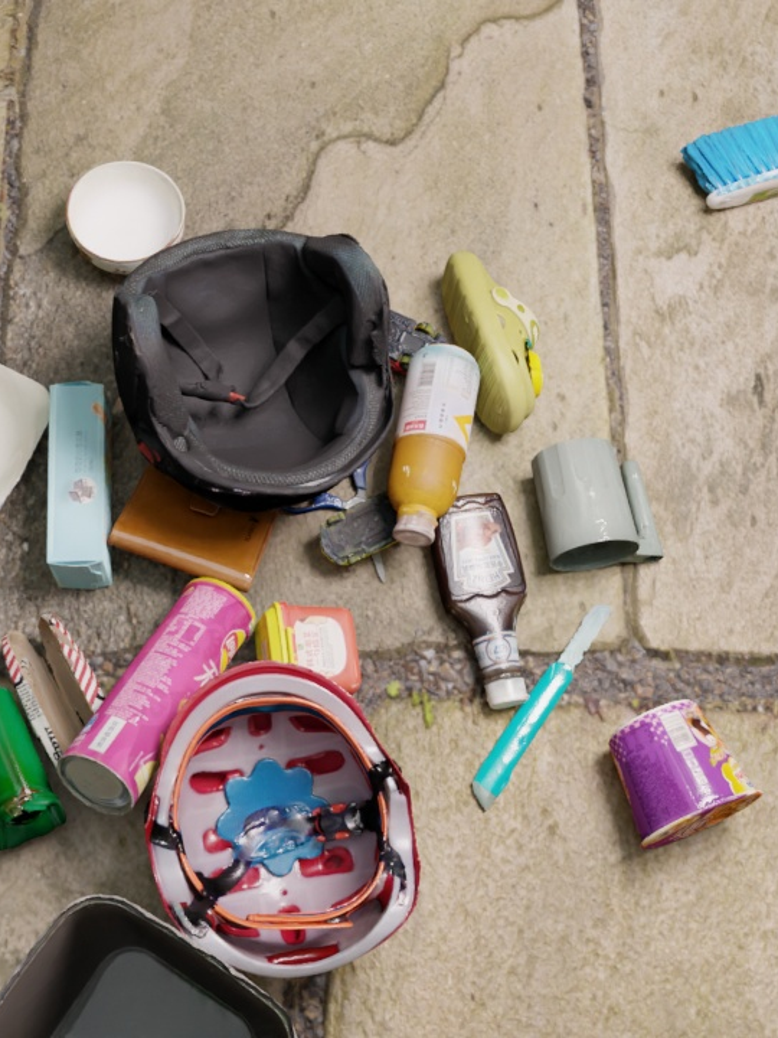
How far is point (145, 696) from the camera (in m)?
1.060
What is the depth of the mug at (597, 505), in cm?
122.9
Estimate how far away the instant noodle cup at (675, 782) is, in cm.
113.6
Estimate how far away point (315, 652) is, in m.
1.112
